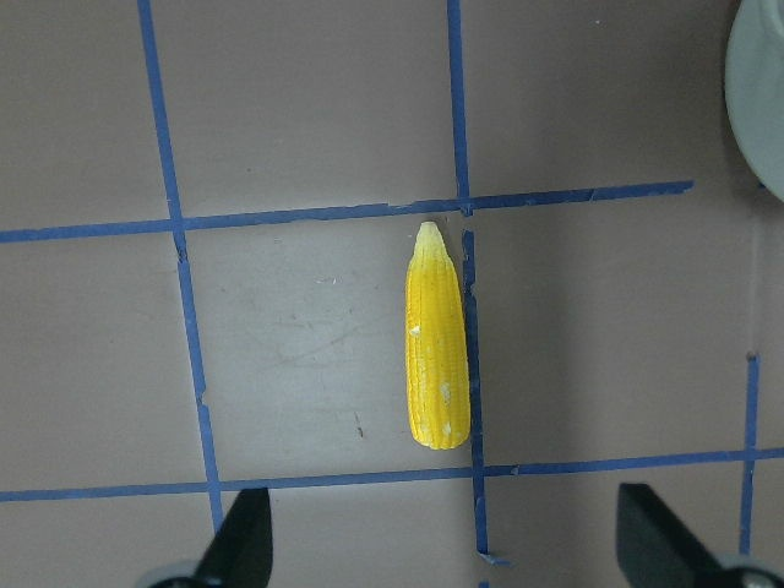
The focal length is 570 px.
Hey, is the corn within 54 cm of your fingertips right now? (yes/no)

Yes.

